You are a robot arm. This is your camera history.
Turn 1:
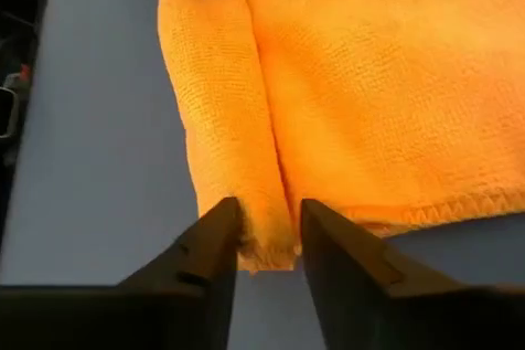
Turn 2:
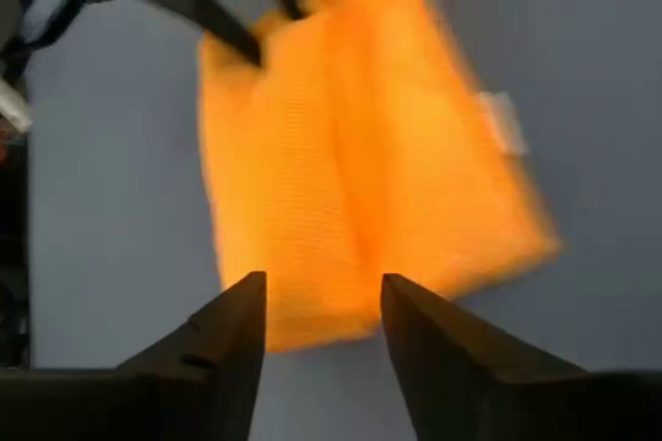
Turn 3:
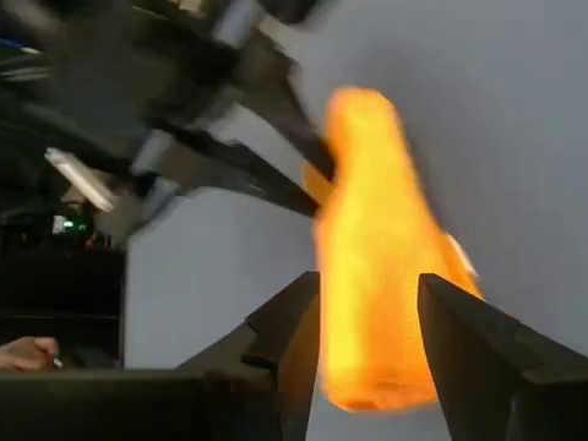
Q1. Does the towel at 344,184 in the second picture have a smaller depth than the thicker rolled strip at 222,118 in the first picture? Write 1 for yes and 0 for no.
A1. 0

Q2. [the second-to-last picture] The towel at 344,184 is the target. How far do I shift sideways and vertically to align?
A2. 1.4 centimeters right, then 1.4 centimeters up

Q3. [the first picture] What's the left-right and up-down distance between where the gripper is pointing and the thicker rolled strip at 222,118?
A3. 1.4 centimeters left, then 2.2 centimeters up

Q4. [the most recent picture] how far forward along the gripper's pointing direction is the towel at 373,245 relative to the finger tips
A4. roughly 6.2 centimeters

